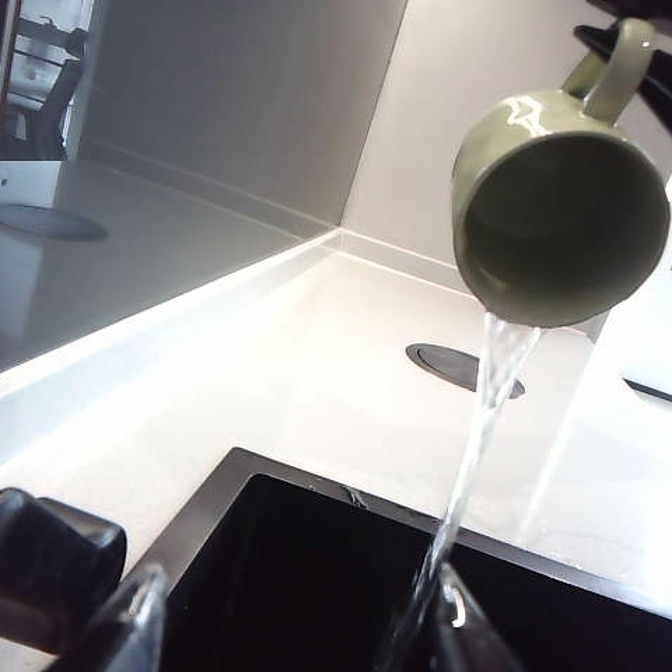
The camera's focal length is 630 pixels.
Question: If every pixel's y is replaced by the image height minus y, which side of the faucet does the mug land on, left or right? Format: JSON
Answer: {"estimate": "right"}

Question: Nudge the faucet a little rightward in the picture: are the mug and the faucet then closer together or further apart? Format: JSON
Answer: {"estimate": "closer together"}

